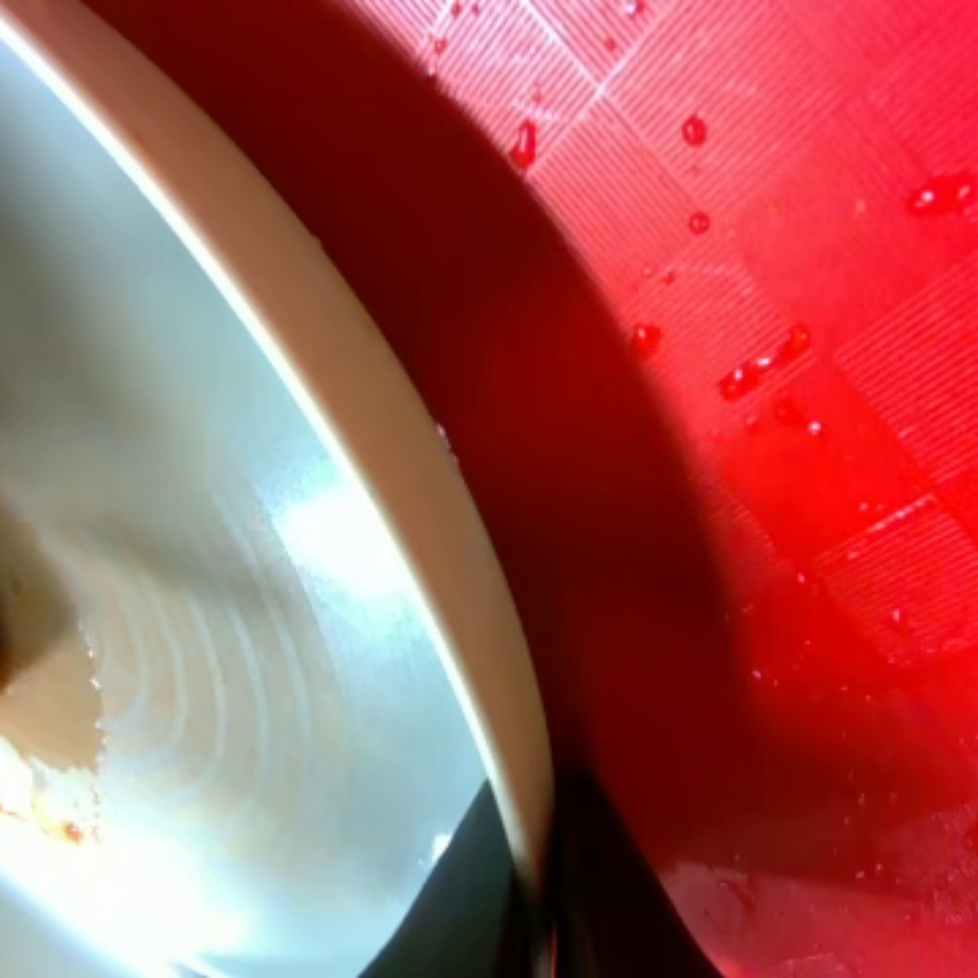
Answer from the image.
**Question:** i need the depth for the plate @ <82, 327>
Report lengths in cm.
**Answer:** 9.5 cm

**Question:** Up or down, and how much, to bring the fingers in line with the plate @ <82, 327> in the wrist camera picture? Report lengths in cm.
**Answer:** Up: 4.7 cm

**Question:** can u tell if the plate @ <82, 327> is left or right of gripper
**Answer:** Left

